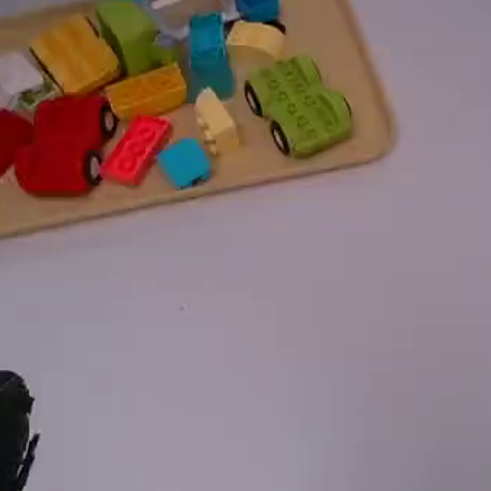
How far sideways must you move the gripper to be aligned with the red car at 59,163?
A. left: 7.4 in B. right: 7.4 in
A
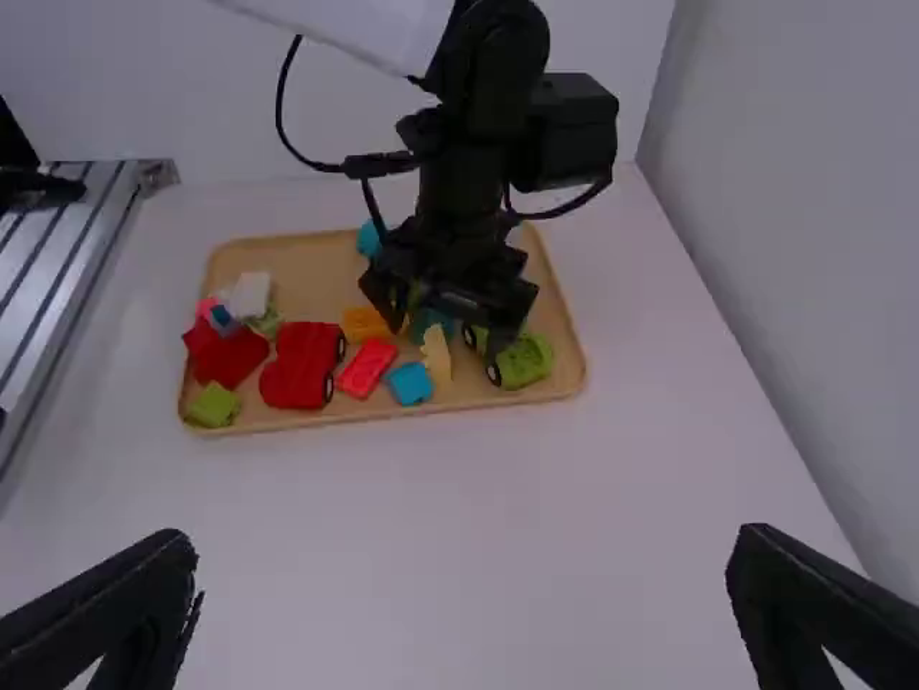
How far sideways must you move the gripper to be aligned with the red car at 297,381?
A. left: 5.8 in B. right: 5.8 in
A
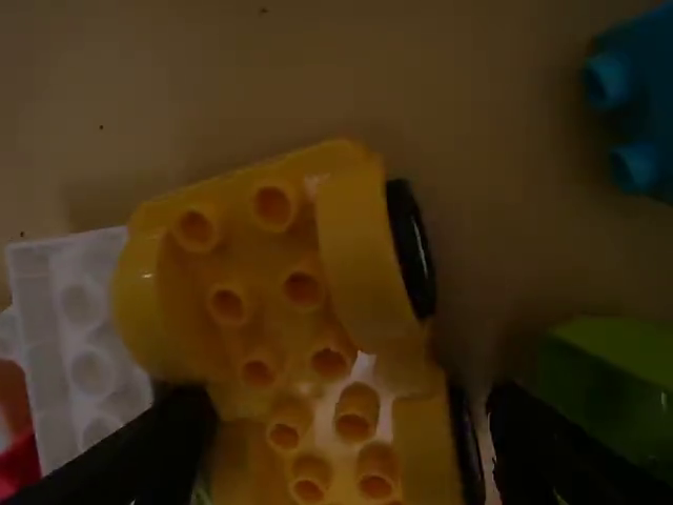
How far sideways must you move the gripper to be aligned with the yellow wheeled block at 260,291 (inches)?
Left: 0.7 in.
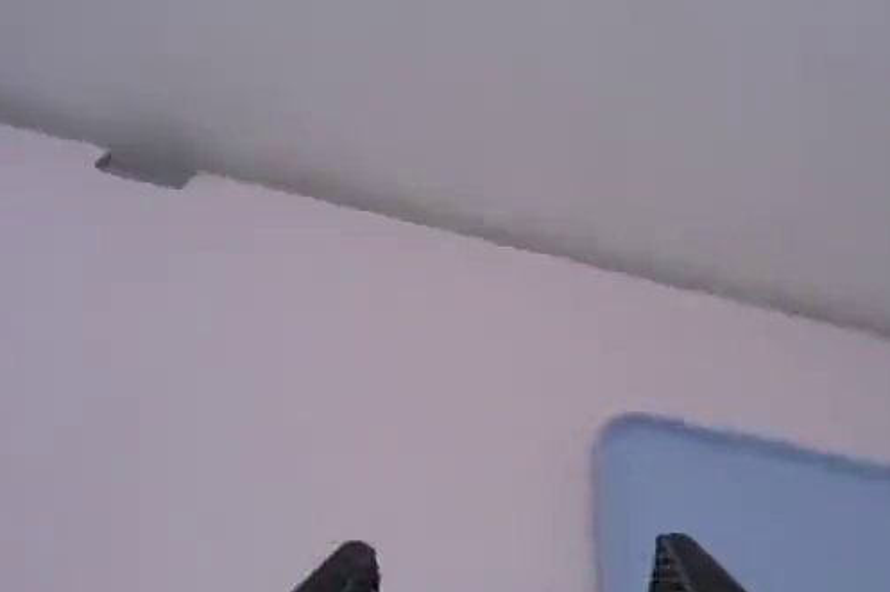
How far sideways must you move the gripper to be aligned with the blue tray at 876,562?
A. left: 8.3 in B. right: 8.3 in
B
